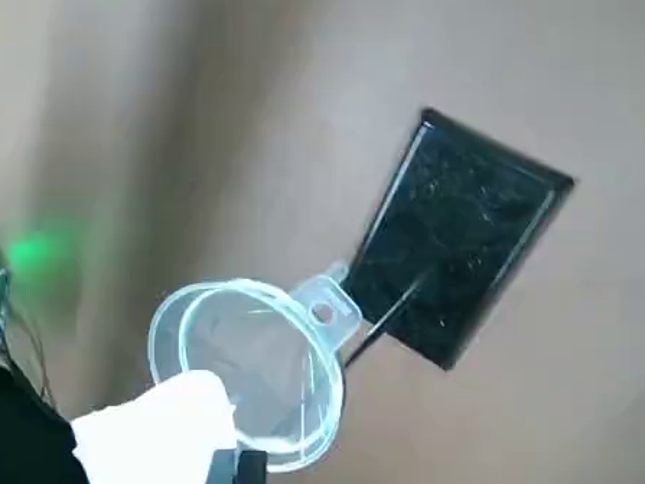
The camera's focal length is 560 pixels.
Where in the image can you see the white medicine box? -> Not in frame.
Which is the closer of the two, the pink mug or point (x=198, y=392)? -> Pink mug not found.
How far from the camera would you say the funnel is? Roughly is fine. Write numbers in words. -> Two hundred fifty-eight millimetres.
